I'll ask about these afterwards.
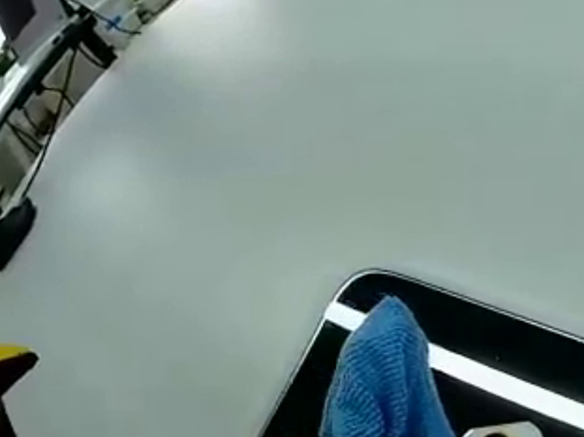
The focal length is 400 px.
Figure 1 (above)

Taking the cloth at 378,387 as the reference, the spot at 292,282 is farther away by three inches.
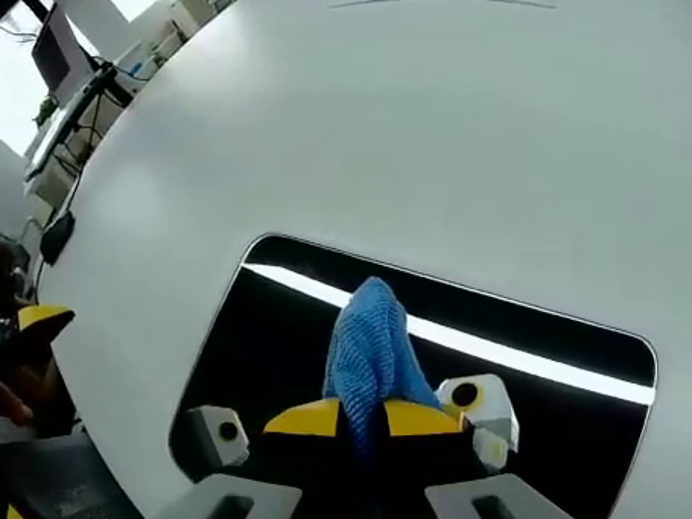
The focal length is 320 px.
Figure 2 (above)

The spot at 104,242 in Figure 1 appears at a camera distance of eleven inches.
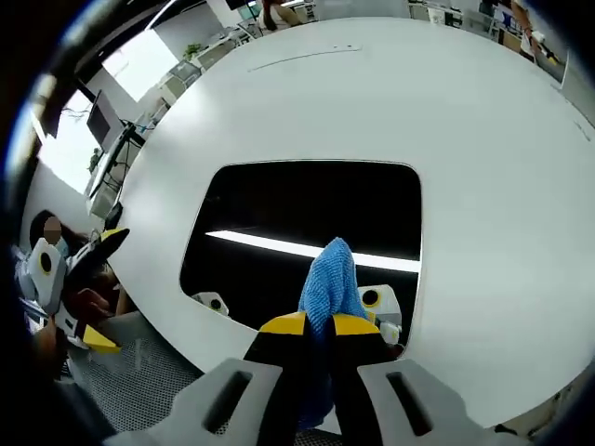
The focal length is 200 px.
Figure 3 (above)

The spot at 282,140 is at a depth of eight inches.
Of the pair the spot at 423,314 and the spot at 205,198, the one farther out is the spot at 205,198.
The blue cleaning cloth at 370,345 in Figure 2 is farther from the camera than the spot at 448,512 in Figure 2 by two inches.
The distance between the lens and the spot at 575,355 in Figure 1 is four inches.
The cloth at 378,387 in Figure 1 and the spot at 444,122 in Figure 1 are six inches apart.
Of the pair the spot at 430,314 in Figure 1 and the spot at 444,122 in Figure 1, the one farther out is the spot at 444,122 in Figure 1.
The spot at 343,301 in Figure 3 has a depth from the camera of four inches.
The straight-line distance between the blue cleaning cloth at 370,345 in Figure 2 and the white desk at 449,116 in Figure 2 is six inches.
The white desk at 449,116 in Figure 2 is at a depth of seven inches.
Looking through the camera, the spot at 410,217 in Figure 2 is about seven inches away.
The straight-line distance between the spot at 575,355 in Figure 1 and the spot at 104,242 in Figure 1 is twelve inches.
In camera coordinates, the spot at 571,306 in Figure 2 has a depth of five inches.
